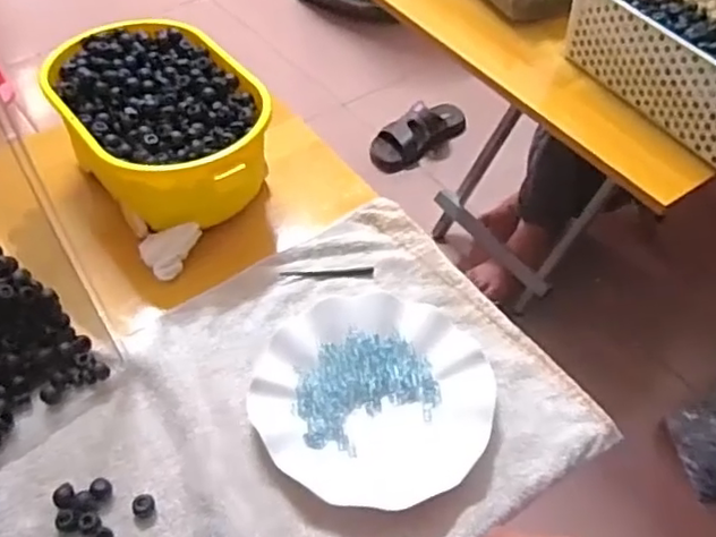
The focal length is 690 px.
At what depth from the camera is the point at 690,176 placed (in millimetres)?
770

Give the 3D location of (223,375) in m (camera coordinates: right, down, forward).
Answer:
(-0.109, 0.087, 0.563)

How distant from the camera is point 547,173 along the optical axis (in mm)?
1215

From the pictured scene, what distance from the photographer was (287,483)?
1.644 ft

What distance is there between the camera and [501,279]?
1239 millimetres

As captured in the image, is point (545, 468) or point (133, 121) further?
point (133, 121)

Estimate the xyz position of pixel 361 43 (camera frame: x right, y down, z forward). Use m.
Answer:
(0.010, -0.572, 1.757)

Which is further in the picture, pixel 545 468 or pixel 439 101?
pixel 439 101

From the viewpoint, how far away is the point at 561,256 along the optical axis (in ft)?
4.103

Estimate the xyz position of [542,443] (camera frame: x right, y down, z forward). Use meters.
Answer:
(0.144, 0.137, 0.542)

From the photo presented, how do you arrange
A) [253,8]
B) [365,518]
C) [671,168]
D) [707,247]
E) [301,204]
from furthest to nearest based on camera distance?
[253,8], [707,247], [671,168], [301,204], [365,518]

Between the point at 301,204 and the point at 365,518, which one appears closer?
the point at 365,518

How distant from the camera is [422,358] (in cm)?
57.3

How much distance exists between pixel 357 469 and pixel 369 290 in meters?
0.164

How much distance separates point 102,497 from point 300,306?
0.726 feet

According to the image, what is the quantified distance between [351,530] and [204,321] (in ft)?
0.715

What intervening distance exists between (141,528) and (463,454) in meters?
0.239

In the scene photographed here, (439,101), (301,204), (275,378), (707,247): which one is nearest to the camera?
(275,378)

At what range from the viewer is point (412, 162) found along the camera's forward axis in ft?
4.862

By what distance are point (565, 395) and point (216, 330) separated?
297mm

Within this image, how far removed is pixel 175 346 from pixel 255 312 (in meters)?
0.075

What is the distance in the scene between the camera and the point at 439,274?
0.645 meters

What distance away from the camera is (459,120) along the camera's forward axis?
1530mm
